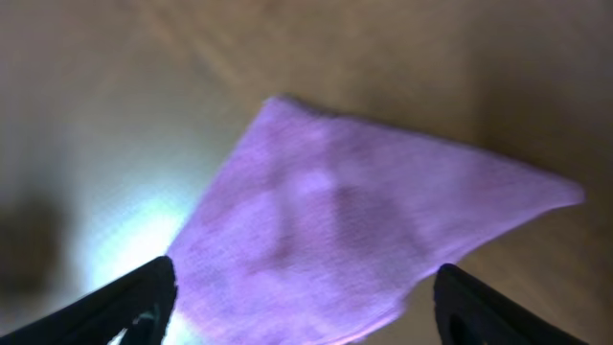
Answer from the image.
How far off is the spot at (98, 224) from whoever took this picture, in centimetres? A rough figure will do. about 23 centimetres
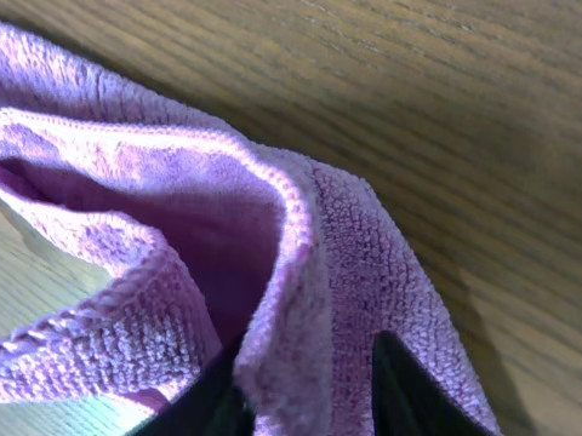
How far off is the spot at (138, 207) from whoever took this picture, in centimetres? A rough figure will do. about 16 centimetres
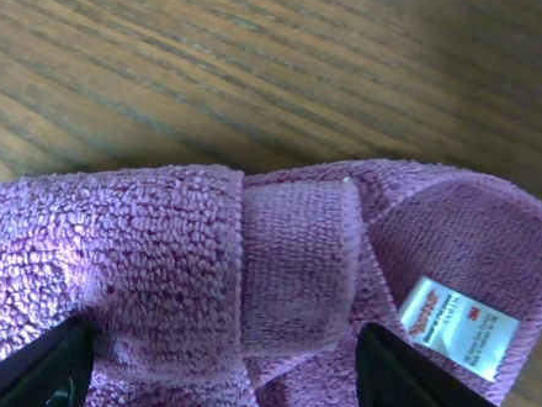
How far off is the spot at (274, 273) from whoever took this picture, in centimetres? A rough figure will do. about 10 centimetres
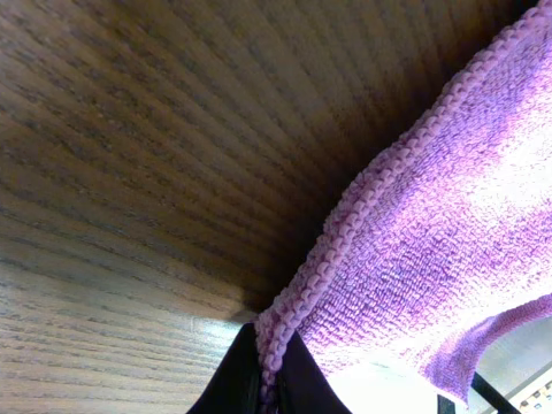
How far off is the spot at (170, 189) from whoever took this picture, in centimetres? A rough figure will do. about 7 centimetres
